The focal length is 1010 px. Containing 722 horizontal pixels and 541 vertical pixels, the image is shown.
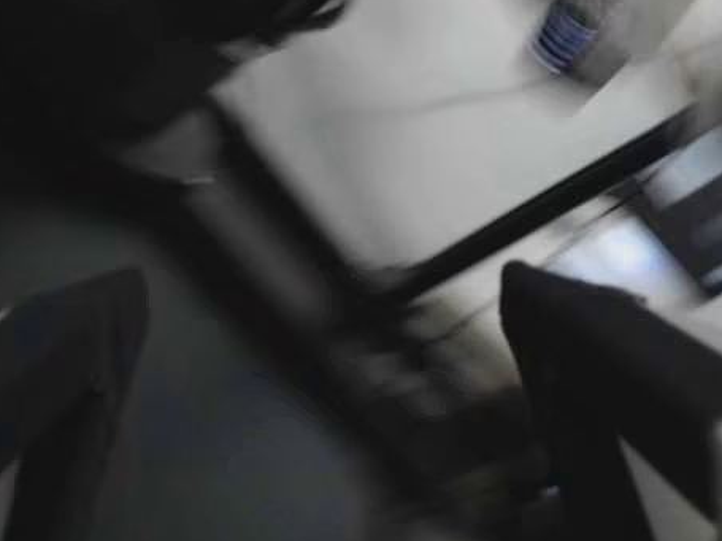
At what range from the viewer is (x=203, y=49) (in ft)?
1.781

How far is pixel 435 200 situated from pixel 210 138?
0.258 m

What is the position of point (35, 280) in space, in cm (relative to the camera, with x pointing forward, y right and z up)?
(46.9, -15.1, -0.4)

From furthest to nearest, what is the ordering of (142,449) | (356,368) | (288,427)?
1. (356,368)
2. (288,427)
3. (142,449)

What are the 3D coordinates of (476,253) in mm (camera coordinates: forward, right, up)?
(809, 92, 14)

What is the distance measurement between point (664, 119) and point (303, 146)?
11.73 inches

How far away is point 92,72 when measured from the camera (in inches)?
21.15

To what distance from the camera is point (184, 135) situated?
2.096 ft

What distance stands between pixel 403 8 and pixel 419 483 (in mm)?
388

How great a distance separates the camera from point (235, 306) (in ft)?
2.067

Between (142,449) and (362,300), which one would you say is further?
(362,300)

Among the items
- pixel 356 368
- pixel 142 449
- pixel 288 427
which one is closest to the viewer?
pixel 142 449

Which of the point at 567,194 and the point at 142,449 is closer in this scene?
the point at 142,449

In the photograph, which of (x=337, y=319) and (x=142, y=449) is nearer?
(x=142, y=449)

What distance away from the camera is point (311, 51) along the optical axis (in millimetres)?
861

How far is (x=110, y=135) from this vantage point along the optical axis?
0.552m

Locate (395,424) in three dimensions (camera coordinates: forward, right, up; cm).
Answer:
(70.7, 2.4, -10.7)

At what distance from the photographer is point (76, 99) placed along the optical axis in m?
0.537

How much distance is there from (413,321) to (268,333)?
24.6 cm

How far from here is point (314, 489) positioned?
58.9cm

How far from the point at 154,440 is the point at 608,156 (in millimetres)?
454

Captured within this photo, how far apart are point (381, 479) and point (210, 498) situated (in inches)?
8.14

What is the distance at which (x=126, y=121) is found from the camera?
22.19 inches
